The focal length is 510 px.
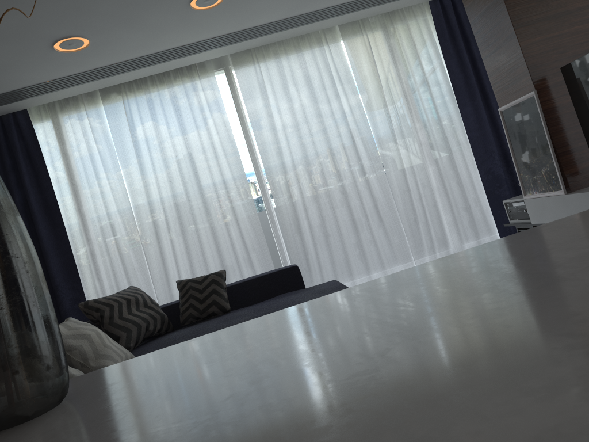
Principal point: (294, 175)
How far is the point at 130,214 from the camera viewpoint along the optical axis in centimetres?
474

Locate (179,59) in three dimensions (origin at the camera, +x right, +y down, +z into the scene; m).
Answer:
(-1.04, -1.06, 4.62)

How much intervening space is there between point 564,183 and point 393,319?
3347 millimetres

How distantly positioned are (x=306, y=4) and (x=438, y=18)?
1.60m

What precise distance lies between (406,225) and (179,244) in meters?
2.18

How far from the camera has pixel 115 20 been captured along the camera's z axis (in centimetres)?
355

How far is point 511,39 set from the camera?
3.44 metres

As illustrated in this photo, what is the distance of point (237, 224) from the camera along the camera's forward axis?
15.7 feet

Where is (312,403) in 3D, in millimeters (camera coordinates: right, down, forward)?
(10, 136, 303)

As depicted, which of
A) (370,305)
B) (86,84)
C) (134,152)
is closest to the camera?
(370,305)

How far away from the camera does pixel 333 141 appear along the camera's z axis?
496cm

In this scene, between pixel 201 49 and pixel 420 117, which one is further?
pixel 420 117

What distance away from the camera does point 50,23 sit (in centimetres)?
333

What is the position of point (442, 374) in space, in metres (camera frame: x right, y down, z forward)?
(0.08, 0.11, 0.29)

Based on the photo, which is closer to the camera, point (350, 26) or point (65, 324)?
point (65, 324)

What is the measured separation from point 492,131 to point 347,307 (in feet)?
16.3

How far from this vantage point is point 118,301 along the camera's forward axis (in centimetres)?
371

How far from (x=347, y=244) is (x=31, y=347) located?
3239mm

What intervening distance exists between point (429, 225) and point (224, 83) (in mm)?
2450

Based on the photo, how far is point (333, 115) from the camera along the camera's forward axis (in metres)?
4.93

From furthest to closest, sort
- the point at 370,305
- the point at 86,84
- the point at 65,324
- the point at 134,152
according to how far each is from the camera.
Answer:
the point at 134,152 > the point at 86,84 > the point at 65,324 > the point at 370,305

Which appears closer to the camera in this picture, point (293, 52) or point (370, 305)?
point (370, 305)

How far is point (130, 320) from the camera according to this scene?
11.9 feet
